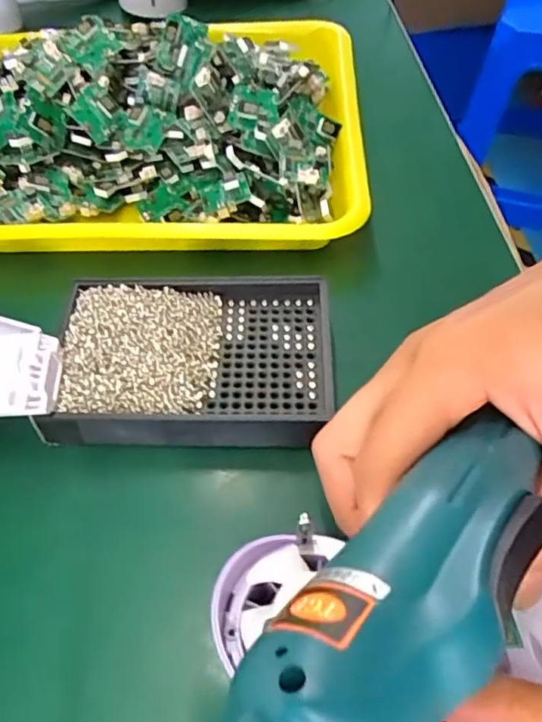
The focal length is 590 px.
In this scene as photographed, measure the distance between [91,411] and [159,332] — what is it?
0.176 ft

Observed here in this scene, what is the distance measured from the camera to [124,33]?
424 millimetres

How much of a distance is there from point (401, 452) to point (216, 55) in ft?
0.994

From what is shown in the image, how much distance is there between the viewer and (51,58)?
14.88 inches

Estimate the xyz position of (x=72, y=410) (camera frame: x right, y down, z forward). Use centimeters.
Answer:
(-9.2, 2.3, 26.3)

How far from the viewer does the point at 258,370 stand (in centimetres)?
28.6

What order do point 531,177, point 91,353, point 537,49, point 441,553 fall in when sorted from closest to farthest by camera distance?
1. point 441,553
2. point 91,353
3. point 537,49
4. point 531,177

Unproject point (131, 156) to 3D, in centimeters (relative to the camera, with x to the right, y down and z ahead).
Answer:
(-9.1, -13.1, 38.4)

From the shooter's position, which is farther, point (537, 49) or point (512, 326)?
point (537, 49)

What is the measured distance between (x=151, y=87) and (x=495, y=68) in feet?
3.024

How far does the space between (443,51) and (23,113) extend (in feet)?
4.370

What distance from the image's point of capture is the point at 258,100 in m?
0.376

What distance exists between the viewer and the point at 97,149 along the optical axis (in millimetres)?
397

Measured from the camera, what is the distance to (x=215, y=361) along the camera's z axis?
289 millimetres

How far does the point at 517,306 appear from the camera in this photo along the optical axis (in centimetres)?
19.7

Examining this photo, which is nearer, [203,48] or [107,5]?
[203,48]

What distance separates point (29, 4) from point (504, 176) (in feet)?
3.863

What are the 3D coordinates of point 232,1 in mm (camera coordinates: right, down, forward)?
(-38, -327, 560)

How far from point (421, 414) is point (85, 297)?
0.192 metres

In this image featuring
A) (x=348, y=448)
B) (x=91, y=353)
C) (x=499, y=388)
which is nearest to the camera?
(x=499, y=388)

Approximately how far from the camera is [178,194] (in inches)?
14.54

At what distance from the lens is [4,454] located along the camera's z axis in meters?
0.291
